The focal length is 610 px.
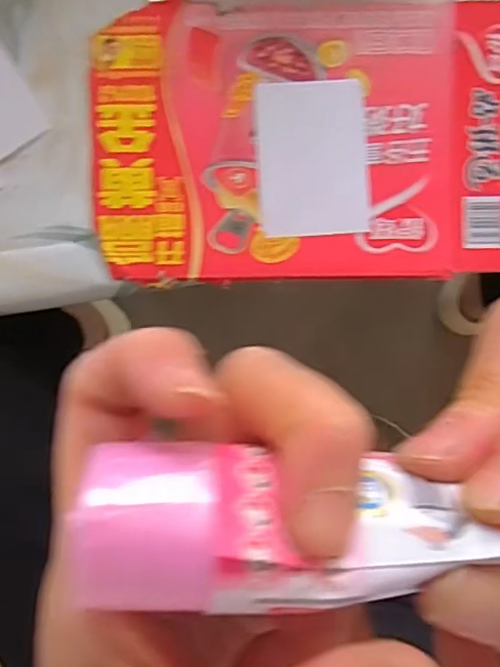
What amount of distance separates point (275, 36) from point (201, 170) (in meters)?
0.112

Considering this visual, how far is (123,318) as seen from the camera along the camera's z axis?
0.887 m

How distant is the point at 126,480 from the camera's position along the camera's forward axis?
0.115m

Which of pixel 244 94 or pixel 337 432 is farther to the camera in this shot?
pixel 244 94

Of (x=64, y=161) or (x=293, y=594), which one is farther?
(x=64, y=161)

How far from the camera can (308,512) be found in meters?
0.113

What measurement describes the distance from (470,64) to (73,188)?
0.311 meters

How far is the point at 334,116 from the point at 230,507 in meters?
0.386

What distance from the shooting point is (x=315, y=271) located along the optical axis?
1.495ft

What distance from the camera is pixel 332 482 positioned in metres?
0.114

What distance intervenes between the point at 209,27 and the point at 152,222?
0.150 meters

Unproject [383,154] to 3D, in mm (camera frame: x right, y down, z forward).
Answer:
(100, -134, 448)

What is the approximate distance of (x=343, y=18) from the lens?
1.456 feet

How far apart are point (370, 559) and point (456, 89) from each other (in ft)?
1.356

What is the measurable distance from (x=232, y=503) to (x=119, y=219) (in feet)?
1.245

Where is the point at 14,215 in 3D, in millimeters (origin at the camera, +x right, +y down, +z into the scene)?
(-179, -90, 476)

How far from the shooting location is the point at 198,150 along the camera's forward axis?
1.495 ft

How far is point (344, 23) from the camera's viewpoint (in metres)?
0.444

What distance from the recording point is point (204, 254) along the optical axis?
0.460 metres

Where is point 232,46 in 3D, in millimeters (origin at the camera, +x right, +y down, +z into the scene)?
(-13, -212, 447)
